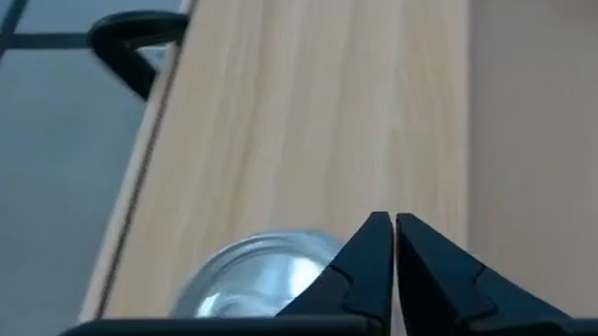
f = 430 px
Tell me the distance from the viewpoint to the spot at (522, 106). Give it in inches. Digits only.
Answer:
11
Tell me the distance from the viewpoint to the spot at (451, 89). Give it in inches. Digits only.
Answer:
10
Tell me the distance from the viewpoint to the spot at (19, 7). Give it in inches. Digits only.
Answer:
62
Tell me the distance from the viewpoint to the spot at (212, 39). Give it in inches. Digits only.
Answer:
12
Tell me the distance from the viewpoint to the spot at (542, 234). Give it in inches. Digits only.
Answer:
10
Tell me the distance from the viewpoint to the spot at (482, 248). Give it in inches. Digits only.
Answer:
10
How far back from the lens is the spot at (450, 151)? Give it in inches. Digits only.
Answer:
10
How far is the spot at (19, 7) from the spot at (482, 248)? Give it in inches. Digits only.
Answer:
70
